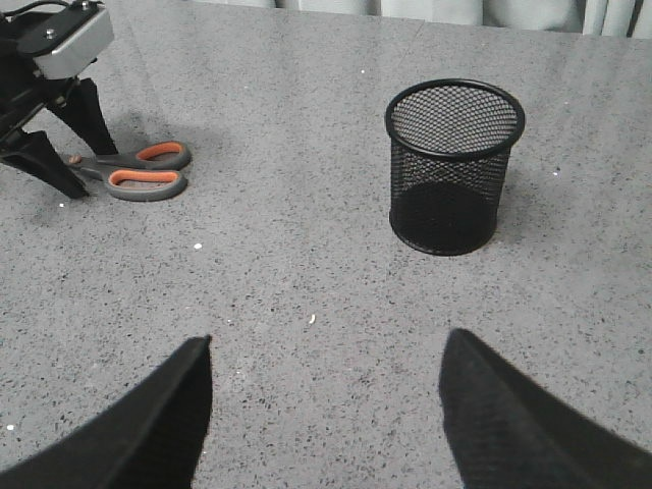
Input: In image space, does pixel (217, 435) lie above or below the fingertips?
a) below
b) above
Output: a
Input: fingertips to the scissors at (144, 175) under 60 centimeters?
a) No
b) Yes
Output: b
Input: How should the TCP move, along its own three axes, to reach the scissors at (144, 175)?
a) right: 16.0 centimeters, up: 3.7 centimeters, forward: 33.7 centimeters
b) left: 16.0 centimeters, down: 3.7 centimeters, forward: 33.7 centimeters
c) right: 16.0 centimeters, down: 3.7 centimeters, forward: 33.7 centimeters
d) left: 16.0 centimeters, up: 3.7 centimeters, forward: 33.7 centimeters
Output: b
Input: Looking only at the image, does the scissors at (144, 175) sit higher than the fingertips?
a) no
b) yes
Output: b
